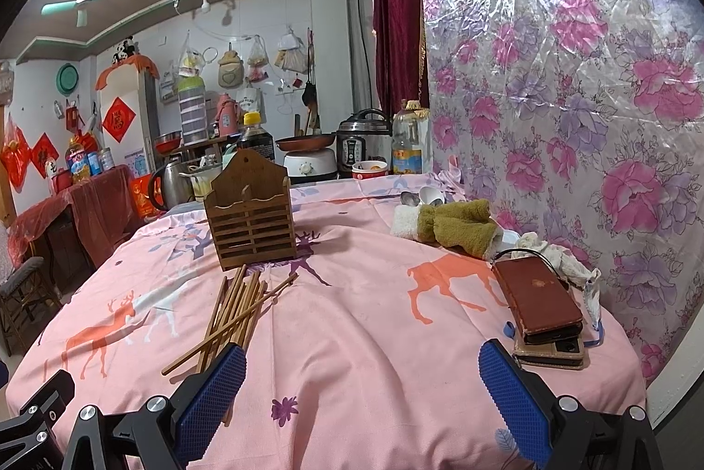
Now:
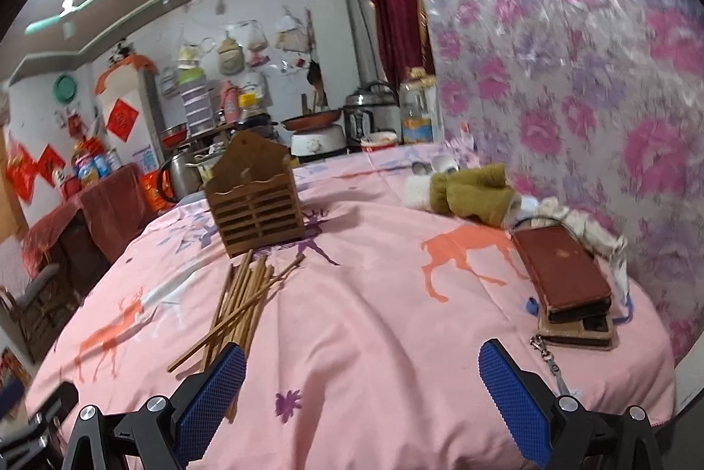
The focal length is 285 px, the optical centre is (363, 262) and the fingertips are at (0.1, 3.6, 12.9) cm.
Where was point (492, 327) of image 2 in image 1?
[473, 347]
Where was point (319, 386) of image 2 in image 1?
[313, 394]
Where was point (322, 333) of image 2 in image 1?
[315, 347]
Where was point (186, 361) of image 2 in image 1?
[180, 365]
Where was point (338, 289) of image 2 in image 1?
[330, 308]
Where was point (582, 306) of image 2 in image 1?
[555, 330]
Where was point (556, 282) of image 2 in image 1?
[532, 309]
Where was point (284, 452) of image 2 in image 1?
[282, 454]
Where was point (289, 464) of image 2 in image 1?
[286, 465]
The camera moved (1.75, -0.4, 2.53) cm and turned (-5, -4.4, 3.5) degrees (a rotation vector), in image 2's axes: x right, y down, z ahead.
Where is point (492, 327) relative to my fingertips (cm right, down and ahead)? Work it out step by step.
Same point in image 1: (473, 347)
Lens distortion: too large to triangulate
Depth by eye ~ 25.1 cm
Right of the camera ~ 12.5 cm
Down from the camera ~ 6.3 cm
Offset = (right, down, depth) - fingertips = (12.5, 6.3, 25.1) - (0.1, 3.6, 12.9) = (12.4, 2.7, 12.2) cm
Between the fingers? no
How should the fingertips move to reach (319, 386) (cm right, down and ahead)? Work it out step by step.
Same point in image 1: (313, 394)
Lens distortion: small
Corrected for the turn = (313, 394) rotated by (5, 4.4, -3.5) degrees = (344, 366)
Disparity in x = 344 - 319 = 25 px
Pixels from centre = 344 - 363 = -19 px
Depth = (focal length * move right - pixels from centre * move ahead) / disparity = (285 * 1.75 - (-19) * 2.53) / 25 = (498.75 - (-48.07)) / 25 = 546.82 / 25 = 21.9 cm
Right of the camera ~ -3.6 cm
Down from the camera ~ 10.2 cm
Offset = (right, down, depth) - fingertips = (-3.6, 10.2, 21.9) - (0.1, 3.6, 12.9) = (-3.7, 6.6, 9.0) cm
Between the fingers? no
